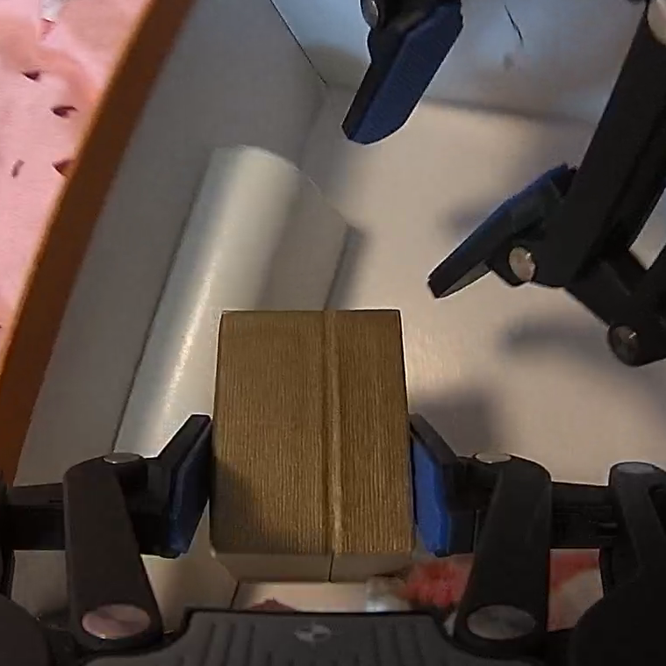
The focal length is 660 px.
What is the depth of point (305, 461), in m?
0.13
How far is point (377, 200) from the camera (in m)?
0.25
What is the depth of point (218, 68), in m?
0.20
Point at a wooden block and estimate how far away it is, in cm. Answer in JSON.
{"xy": [310, 499], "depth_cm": 12.6}
